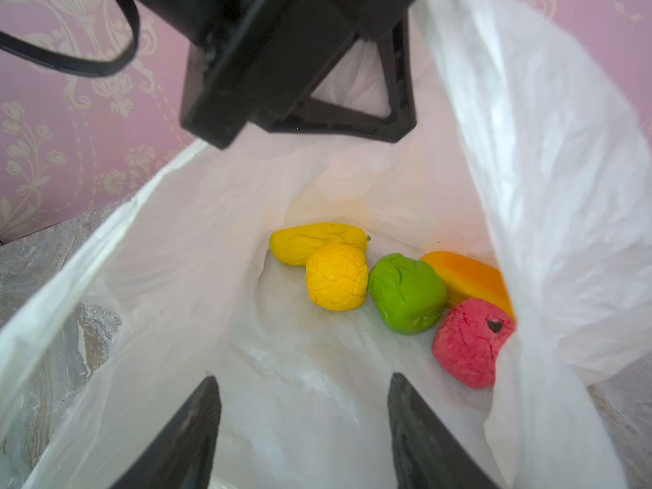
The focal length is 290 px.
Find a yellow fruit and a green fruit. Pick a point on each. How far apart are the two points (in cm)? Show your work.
Yellow fruit: pixel (338, 267), depth: about 29.4 cm
Green fruit: pixel (406, 287), depth: about 27.8 cm
Gap in the image plane: about 6.6 cm
Depth gap = 29.4 - 27.8 = 1.6 cm
Total distance = sqrt(gap in the image plane^2 + depth gap^2) = sqrt(6.6^2 + 1.6^2) = 6.8 cm
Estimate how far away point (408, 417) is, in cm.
7.3
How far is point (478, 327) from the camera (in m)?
0.249
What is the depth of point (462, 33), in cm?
8.3
